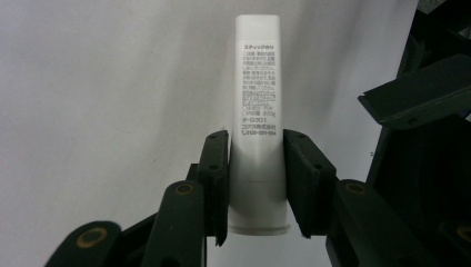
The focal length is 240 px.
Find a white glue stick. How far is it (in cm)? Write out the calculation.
Location: (257, 195)
Opposite edges: (233, 125), (281, 125)
Size in pixels = 281 - 233 = 48 px
Actual size ≈ 1.6 cm
Distance from the camera = focal length × actual size / size in pixels = 240 × 1.6 / 48 = 8.0 cm
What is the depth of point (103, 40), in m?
0.146
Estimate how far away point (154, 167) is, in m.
0.150
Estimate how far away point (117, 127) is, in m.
0.147
